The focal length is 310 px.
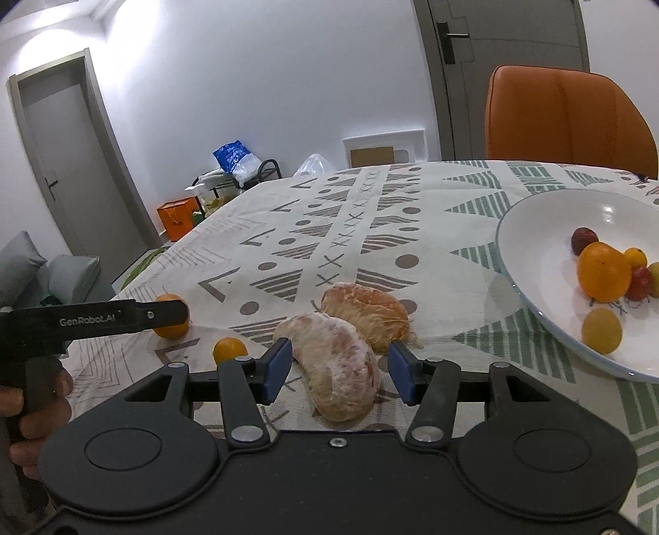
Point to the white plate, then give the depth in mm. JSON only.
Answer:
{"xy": [531, 255], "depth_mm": 194}

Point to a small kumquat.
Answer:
[230,349]

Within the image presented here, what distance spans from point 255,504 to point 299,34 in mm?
1885

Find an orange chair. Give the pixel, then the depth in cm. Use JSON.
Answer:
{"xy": [564, 119], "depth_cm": 50.2}

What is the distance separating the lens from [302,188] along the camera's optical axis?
1.540 feet

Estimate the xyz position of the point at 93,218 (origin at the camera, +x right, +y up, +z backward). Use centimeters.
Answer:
(-203.3, 44.6, -192.7)

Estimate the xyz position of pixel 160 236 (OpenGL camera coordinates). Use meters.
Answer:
(-1.648, 0.326, -2.504)

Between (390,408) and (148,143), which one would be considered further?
(148,143)

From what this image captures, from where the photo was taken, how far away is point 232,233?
39.6cm

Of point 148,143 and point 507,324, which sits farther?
point 148,143

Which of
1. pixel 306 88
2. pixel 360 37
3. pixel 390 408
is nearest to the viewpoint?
pixel 390 408

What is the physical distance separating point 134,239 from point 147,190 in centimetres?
46.0

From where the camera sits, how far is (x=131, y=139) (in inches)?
80.93

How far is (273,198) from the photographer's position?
0.463 m

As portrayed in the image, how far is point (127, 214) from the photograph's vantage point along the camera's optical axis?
2.258 m

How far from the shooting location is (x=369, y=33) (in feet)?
4.047

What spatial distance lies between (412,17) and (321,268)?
1.576 metres

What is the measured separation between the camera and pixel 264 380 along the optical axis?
0.092 meters

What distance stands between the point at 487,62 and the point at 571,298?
154.2 centimetres

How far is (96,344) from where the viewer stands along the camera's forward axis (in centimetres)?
25.7
